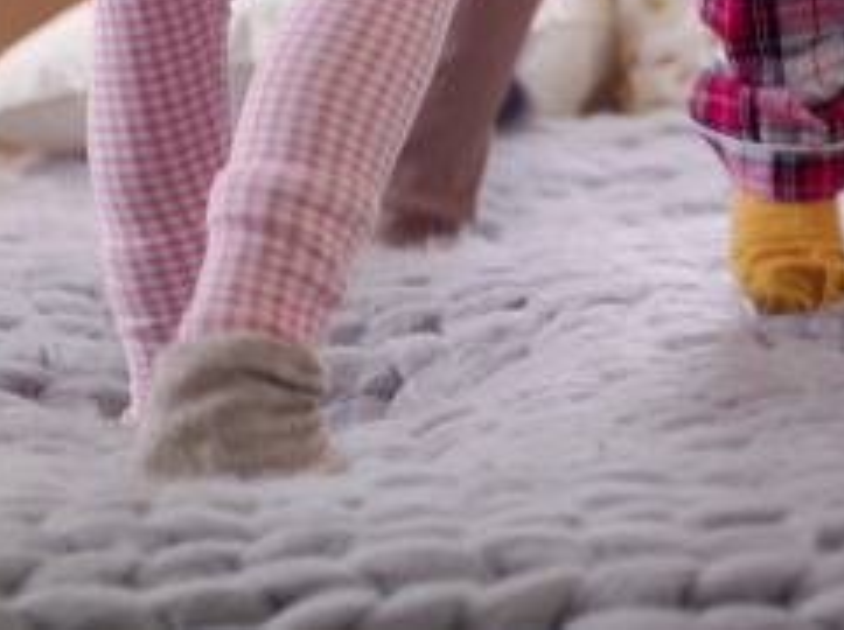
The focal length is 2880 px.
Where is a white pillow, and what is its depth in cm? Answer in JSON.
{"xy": [257, 15], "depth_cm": 250.1}
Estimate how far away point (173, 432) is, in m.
1.54
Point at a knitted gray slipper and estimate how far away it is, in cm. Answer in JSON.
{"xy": [236, 411], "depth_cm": 153.6}
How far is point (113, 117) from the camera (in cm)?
172.6
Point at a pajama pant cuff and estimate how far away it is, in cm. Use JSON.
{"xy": [789, 166], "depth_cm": 182.3}
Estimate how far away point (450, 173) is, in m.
2.13
